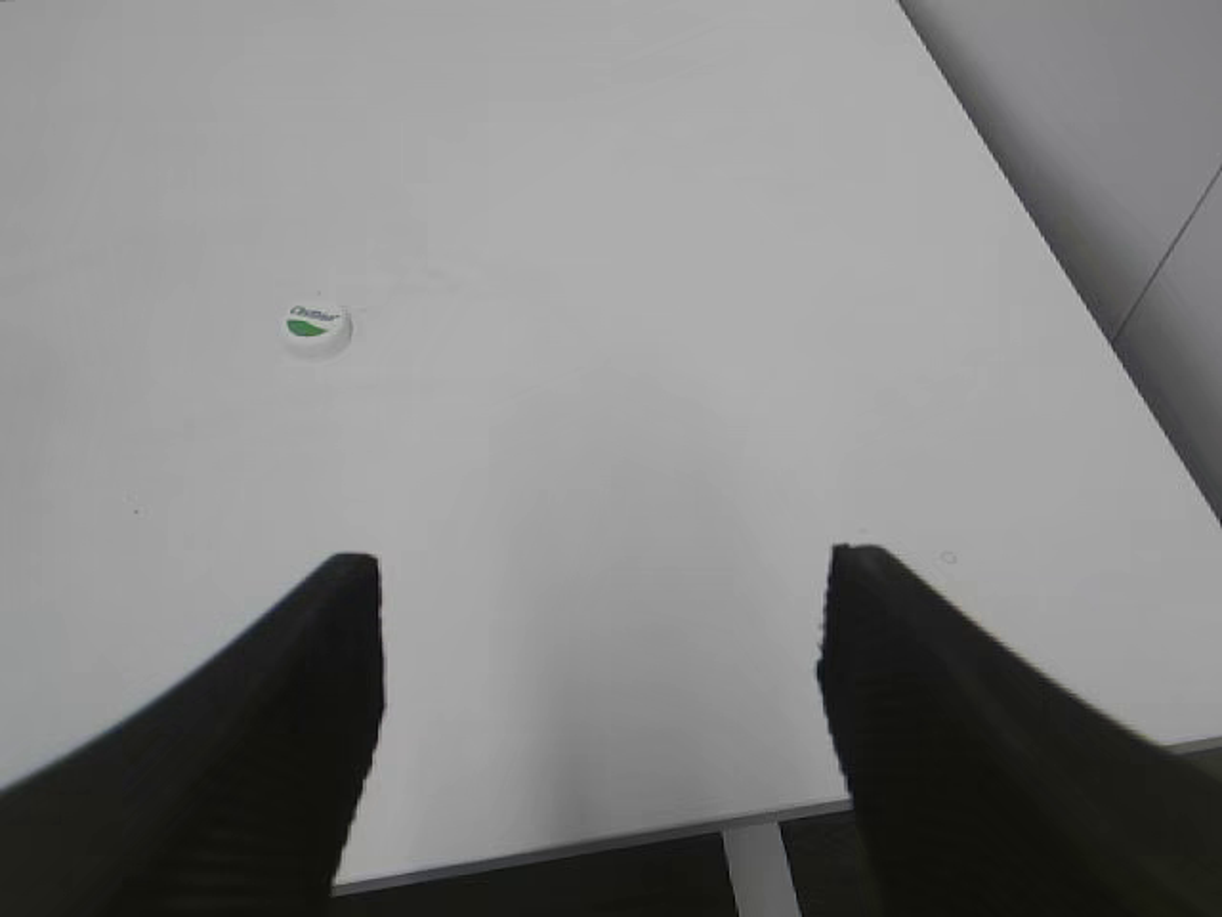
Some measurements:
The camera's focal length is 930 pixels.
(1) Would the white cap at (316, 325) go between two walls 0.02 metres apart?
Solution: no
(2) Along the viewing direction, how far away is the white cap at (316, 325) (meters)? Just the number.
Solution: 0.443
